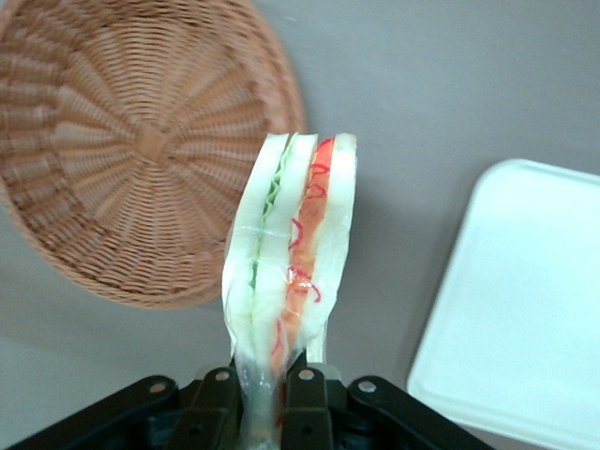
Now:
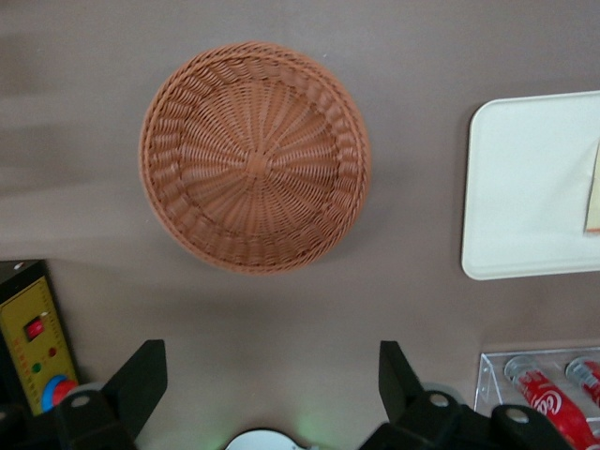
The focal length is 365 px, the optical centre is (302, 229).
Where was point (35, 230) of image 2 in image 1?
out of view
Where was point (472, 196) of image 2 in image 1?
[451, 291]
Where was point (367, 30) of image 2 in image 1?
out of view
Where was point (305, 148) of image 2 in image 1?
[224, 142]
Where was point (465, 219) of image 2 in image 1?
[431, 321]
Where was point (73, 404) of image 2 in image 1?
on the gripper
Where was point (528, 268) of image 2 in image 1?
[505, 423]
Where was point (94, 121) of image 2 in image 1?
out of view
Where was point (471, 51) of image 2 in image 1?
[508, 75]
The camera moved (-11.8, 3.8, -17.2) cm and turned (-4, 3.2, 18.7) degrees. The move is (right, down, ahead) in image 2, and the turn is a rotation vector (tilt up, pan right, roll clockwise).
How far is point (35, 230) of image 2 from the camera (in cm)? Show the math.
Match in image 1: out of view, so can't triangulate
Estimated depth ≈ 54.4 cm
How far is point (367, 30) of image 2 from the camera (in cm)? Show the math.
Match in image 1: out of view, so can't triangulate
Estimated depth ≈ 45.8 cm
